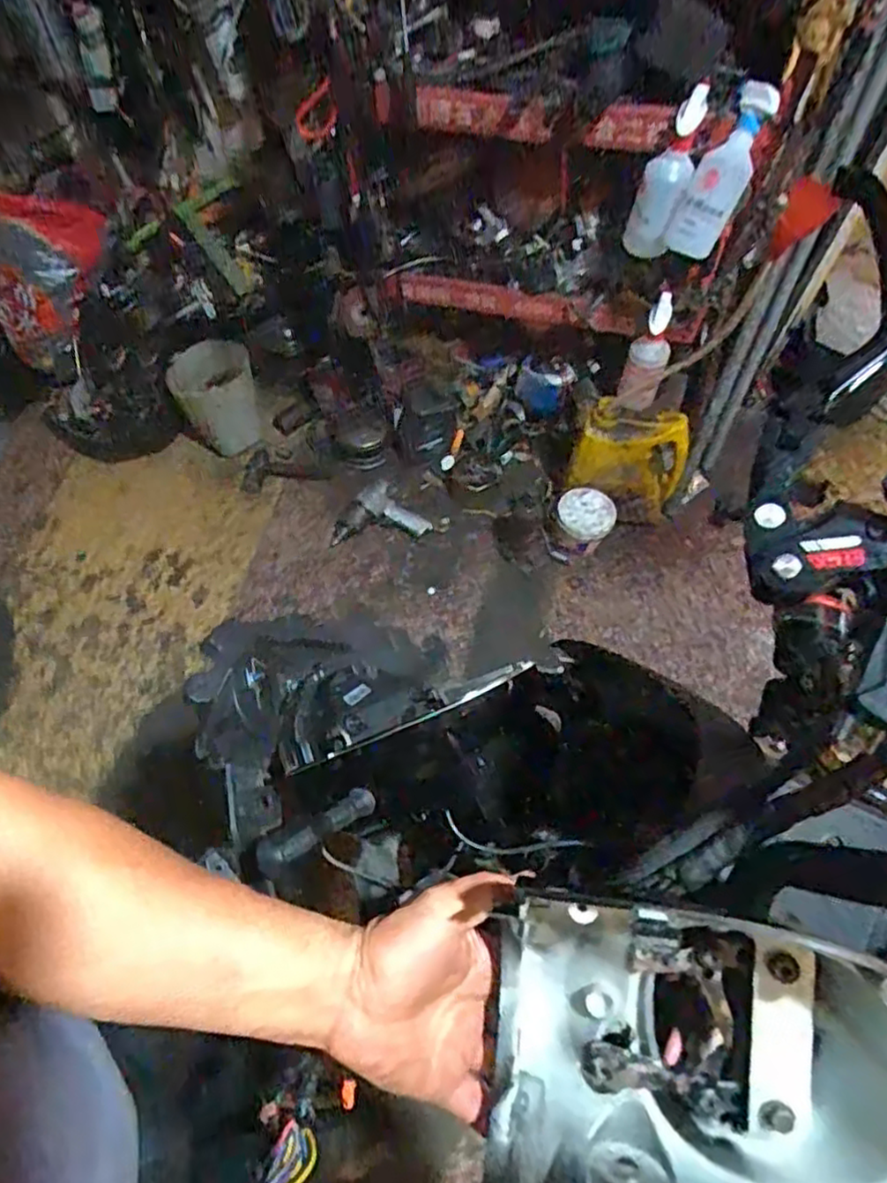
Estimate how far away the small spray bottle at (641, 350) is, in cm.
131.0
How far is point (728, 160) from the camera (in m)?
0.99
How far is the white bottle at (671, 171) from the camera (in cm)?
105.5
